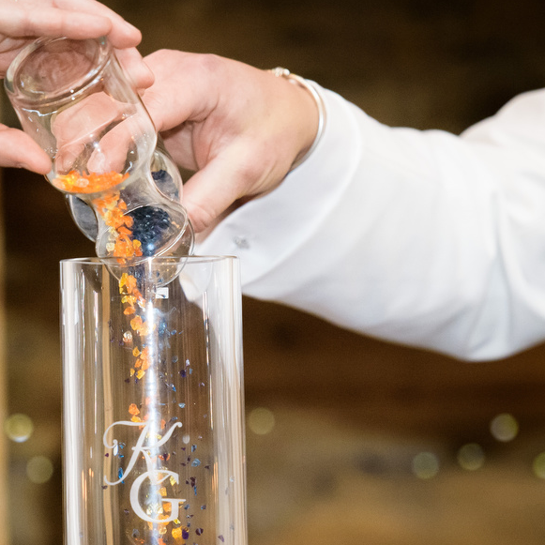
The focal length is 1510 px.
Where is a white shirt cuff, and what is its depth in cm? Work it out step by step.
Pixel: (291, 201)
Endpoints: (240, 280), (355, 123)
Apparent size = √((355 - 240)² + (280 - 123)²) = 195 px
Physical size ≈ 12.0 cm
Distance = focal length · physical size / apparent size = 1510 · 12.0 / 195 = 92.9 cm
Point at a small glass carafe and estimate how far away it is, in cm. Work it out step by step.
Pixel: (101, 147)
Endpoints: (37, 40), (163, 254)
Apparent size = √((163 - 37)² + (254 - 40)²) = 248 px
Physical size ≈ 12.0 cm
Distance = focal length · physical size / apparent size = 1510 · 12.0 / 248 = 73.1 cm
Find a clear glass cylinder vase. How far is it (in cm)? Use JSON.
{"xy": [153, 501], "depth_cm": 69.3}
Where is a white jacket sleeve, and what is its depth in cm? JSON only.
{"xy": [462, 219], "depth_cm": 97.9}
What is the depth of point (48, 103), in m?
0.729
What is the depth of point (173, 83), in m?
0.828
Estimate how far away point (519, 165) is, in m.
0.999
